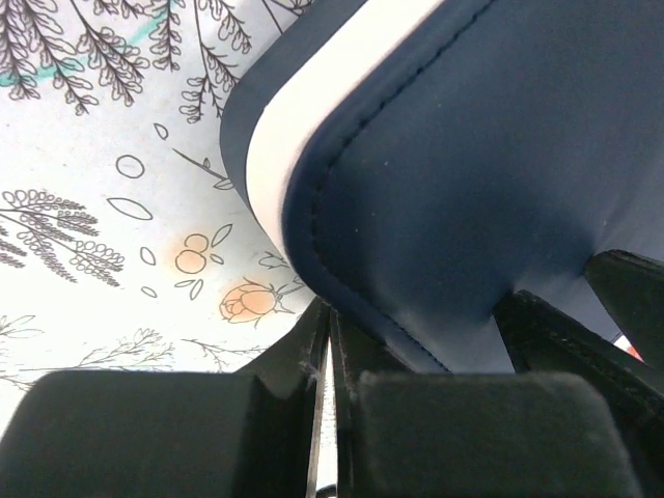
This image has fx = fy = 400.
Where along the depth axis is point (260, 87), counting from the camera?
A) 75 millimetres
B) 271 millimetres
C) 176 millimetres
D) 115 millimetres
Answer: A)
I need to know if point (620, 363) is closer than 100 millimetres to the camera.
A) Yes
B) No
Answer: A)
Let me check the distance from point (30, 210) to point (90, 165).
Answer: 17 millimetres.
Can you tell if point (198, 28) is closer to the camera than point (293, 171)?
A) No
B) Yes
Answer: A)
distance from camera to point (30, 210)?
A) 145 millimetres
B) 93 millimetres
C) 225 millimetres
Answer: B)
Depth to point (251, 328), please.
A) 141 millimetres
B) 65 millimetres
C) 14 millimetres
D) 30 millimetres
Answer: A)
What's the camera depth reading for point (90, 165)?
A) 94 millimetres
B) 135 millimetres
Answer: A)
